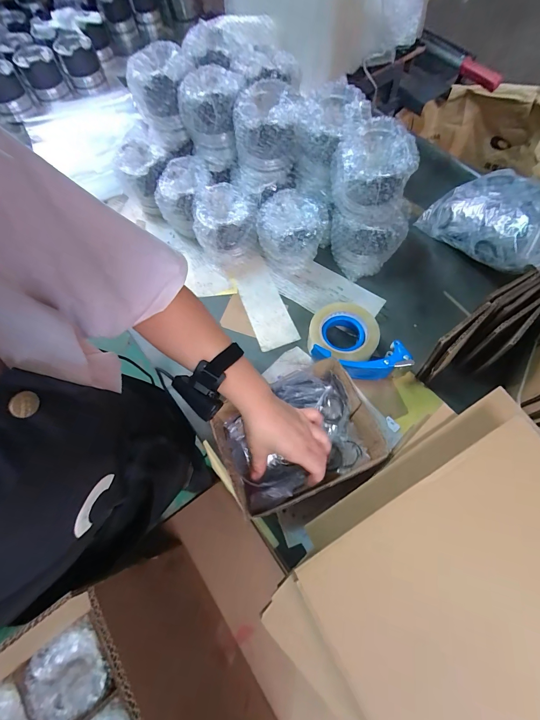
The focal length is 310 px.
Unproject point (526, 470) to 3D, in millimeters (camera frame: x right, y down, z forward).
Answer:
(298, 128, 355)

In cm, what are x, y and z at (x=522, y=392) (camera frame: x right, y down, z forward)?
(36.6, 4.6, 44.4)

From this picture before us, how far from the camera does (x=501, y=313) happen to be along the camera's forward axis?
0.45 m

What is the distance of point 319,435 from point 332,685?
250 millimetres

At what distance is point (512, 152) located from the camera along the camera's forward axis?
1.14 metres

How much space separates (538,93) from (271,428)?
4.381 feet

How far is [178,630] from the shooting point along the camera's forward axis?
0.41 m

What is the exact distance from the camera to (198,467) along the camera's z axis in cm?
67.5

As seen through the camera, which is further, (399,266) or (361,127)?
(399,266)

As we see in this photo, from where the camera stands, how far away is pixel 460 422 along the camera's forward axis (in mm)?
398

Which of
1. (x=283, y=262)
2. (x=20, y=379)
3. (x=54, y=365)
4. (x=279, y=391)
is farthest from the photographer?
(x=283, y=262)

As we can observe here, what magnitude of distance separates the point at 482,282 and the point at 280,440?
48.6cm

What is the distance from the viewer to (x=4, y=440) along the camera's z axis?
6.57 inches

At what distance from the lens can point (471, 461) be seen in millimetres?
360

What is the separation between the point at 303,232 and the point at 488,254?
338mm

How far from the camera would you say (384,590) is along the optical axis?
34.1 cm

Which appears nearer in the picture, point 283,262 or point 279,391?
point 279,391

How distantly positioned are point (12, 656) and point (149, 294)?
53.4cm

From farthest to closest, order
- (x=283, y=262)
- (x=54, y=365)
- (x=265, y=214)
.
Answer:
1. (x=283, y=262)
2. (x=265, y=214)
3. (x=54, y=365)

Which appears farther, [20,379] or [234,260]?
[234,260]

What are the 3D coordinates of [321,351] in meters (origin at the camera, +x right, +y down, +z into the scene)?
(0.083, -0.014, 0.497)

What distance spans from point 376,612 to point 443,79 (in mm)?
1413

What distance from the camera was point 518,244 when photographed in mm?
507
